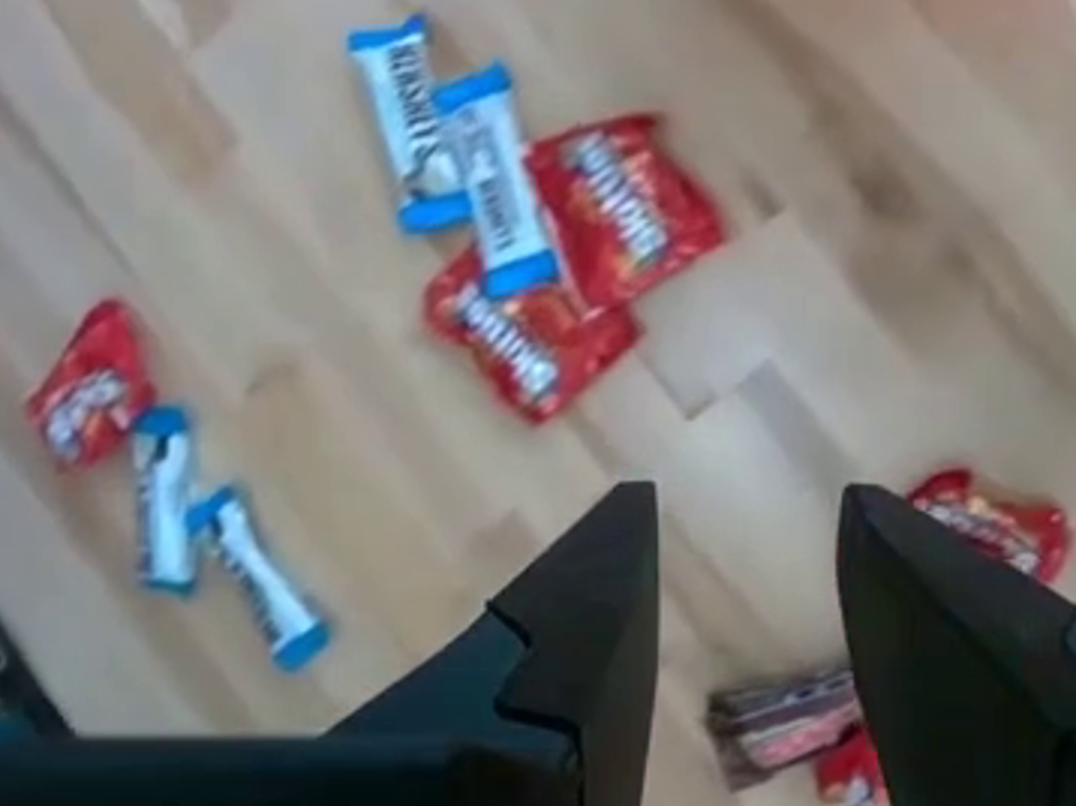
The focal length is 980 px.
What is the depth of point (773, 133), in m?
0.402
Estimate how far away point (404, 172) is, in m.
0.426
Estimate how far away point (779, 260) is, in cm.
40.5
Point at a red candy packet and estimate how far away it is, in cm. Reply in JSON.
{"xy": [635, 215], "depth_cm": 40.1}
